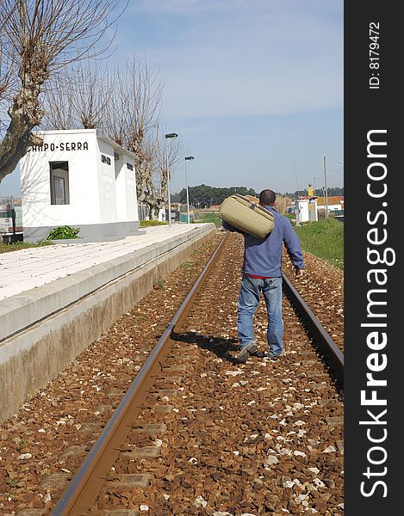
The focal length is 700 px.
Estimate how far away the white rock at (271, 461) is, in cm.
496.1
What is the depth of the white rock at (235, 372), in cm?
761.7
